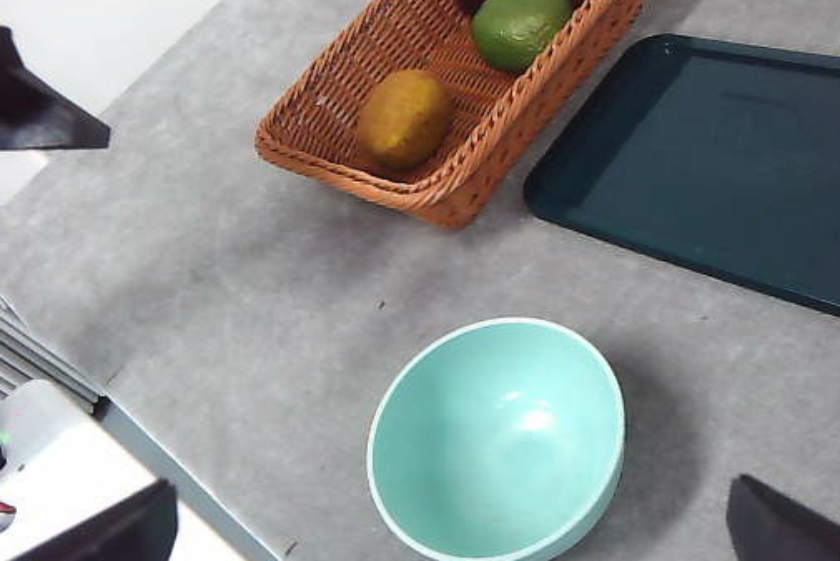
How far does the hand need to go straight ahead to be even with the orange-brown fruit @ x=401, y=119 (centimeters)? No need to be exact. Counting only the direction the gripper points, the orange-brown fruit @ x=401, y=119 is ahead of the jaw tips by 40 centimeters.
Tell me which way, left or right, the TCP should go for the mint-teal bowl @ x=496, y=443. The mint-teal bowl @ x=496, y=443 is positioned to the gripper's right.
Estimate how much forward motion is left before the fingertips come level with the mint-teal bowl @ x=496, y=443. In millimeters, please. The mint-teal bowl @ x=496, y=443 lies ahead of the gripper tips, along the gripper axis, by 235 millimeters.
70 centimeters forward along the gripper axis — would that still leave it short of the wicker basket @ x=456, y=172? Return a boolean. false
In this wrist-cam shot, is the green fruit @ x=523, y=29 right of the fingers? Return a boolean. true
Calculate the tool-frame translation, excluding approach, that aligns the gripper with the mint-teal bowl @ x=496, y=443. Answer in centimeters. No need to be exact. To center the mint-teal bowl @ x=496, y=443 on the tool axis, the gripper moves 2 centimeters right and 13 centimeters down.
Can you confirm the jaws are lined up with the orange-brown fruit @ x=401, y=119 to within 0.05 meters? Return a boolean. true
